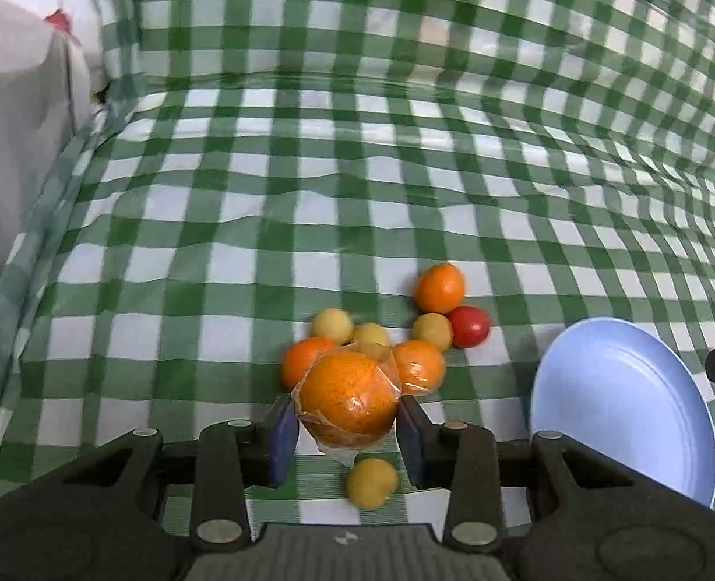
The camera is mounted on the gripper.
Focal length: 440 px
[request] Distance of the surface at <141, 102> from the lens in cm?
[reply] 40.0 centimetres
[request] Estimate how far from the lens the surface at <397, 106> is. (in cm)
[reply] 45.7 centimetres
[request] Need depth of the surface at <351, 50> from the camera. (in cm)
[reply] 42.6 centimetres
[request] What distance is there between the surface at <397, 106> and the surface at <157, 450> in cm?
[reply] 45.4 centimetres
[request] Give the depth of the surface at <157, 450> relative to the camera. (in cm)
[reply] 8.3 centimetres
